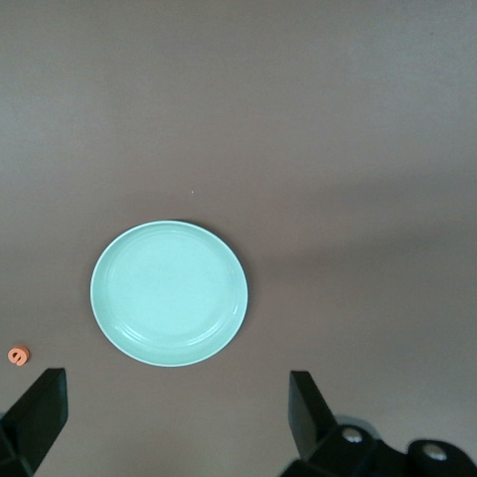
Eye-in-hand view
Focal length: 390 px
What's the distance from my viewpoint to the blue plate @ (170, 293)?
50.8 cm.
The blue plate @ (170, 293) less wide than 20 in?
Yes.
